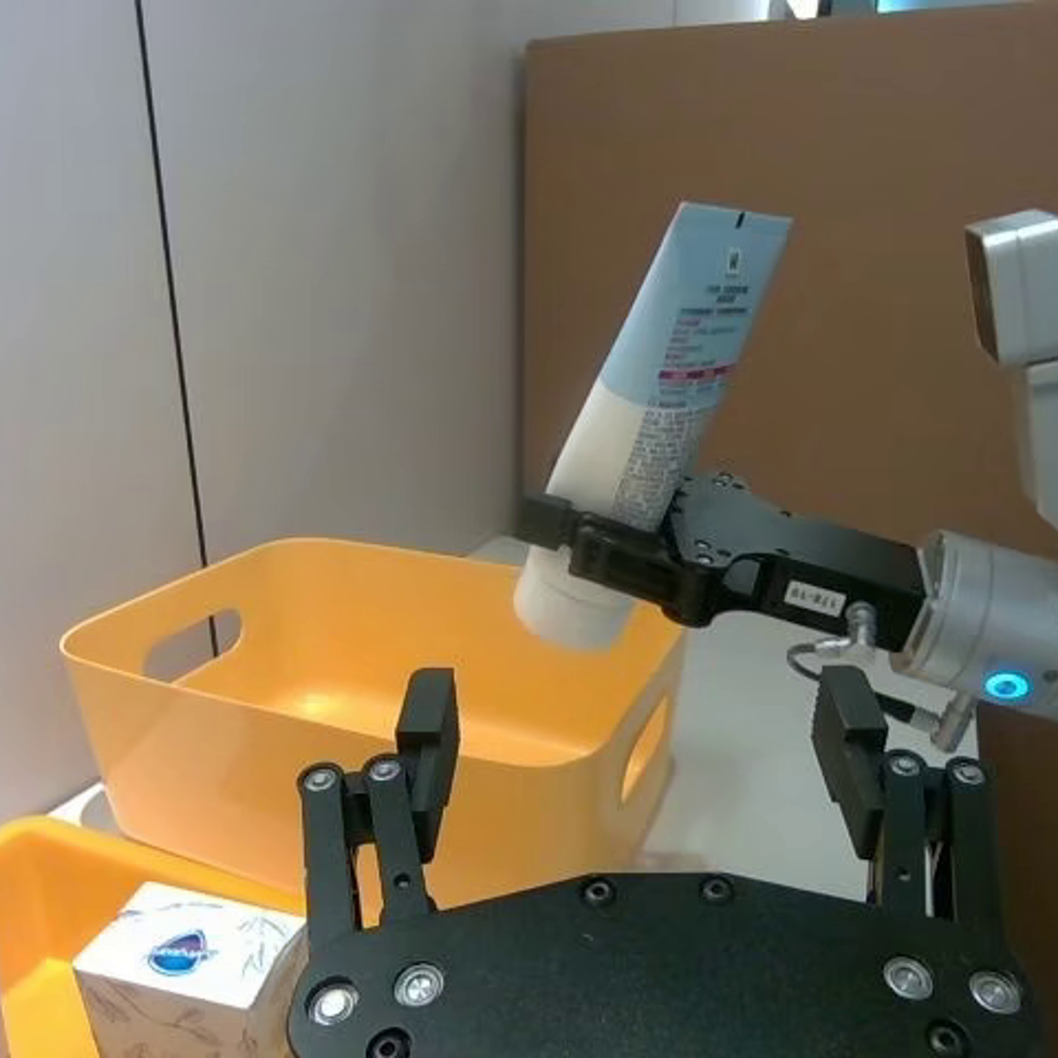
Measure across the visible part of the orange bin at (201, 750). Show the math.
True span ≈ 31.7 cm
Edges: (75, 687), (668, 759)
Span in the image = √((668 - 75)² + (759 - 687)²) = 597 px
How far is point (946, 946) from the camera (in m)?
0.127
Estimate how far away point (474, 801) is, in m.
0.364
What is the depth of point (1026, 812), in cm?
84.1
